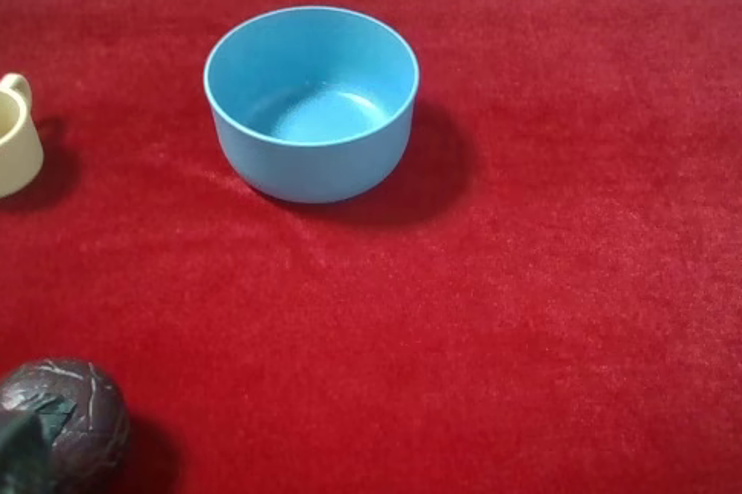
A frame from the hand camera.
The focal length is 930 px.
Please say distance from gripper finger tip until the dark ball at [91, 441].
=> roughly 3.8 cm
